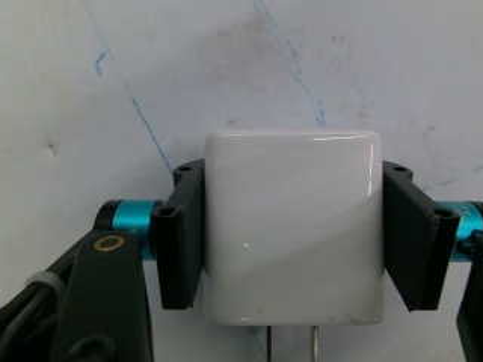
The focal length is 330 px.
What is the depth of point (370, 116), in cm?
11.2
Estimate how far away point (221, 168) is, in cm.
8.0
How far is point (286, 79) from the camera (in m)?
0.11
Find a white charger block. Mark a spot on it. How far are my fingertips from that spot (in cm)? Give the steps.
Where the fingertips would meet: at (287, 202), depth ≈ 11.4 cm
White charger block: at (293, 267), depth ≈ 8.0 cm
Ahead = object depth − fingertip depth = 8.0 − 11.4 = -3.4 cm
Right of the fingertips ≈ -0.1 cm
Down from the fingertips ≈ 1.4 cm
Straight-line distance = √(ahead² + right² + down²) = √((-3.4)² + (-0.1)² + 1.4²) = 3.7 cm
